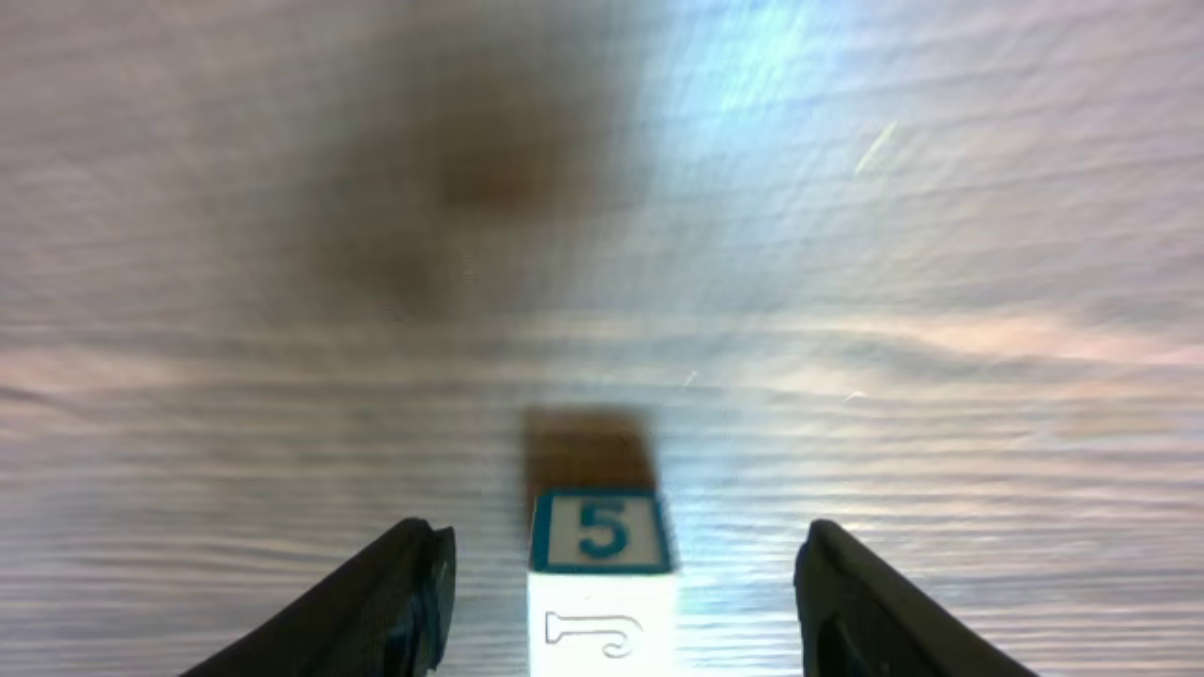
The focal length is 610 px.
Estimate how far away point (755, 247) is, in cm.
12.8
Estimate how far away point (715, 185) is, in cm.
12.4
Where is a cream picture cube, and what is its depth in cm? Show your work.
Location: (599, 576)
Endpoints: (529, 582), (674, 582)
Span in pixels = 674 − 529 = 145 px
Actual span ≈ 2.8 cm
Depth = focal length × actual span ÷ span in pixels = 610 × 2.8 ÷ 145 = 11.8 cm
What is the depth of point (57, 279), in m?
0.124
